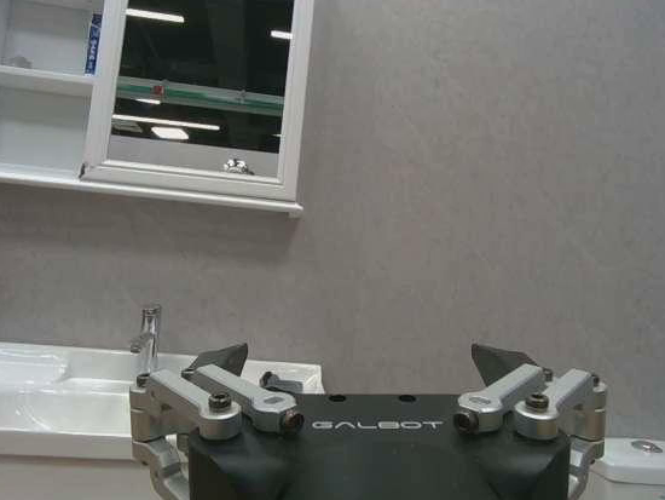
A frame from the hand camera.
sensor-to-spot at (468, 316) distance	123.9 cm.
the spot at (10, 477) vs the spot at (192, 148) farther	The spot at (192, 148).
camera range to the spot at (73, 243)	113.8 cm.
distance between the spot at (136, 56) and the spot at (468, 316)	103.6 cm.
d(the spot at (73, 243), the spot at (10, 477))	60.2 cm.
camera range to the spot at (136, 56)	108.5 cm.
